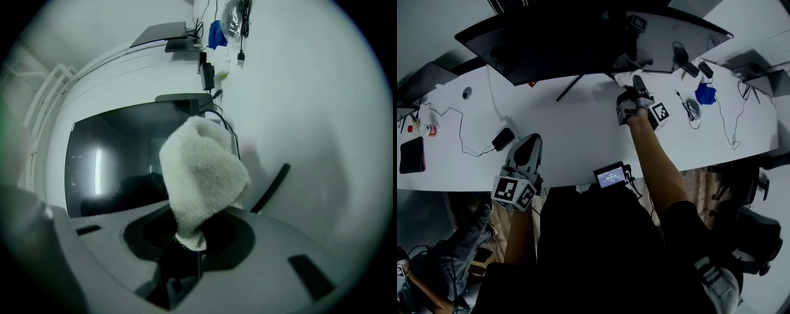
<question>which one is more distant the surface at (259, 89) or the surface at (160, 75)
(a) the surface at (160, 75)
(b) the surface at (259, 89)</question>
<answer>a</answer>
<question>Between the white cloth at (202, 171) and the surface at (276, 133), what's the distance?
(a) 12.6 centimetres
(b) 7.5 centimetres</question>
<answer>a</answer>
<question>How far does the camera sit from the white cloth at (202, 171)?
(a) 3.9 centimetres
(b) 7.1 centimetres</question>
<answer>b</answer>
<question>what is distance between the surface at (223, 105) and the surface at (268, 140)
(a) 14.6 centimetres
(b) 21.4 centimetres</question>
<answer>b</answer>
